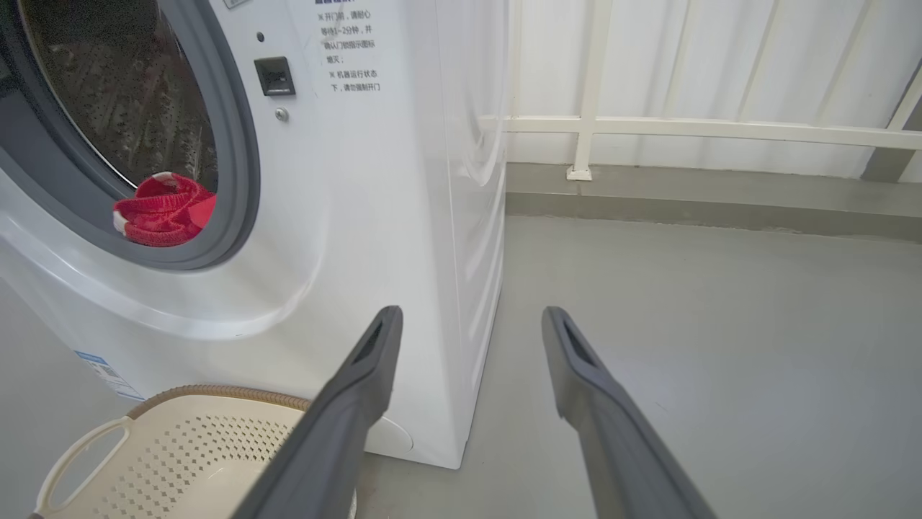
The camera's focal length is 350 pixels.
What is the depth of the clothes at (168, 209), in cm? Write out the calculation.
Actual span ≈ 8.8 cm
Edge pixels: (130, 239), (200, 185)
Span in pixels = sqrt((200 - 130)^2 + (239 - 185)^2) = 88 px
Distance from the camera = focal length * actual span / span in pixels = 350 * 8.8 / 88 = 35.0 cm
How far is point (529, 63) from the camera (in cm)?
103.9
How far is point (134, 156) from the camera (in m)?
0.509
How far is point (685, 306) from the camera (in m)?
0.709
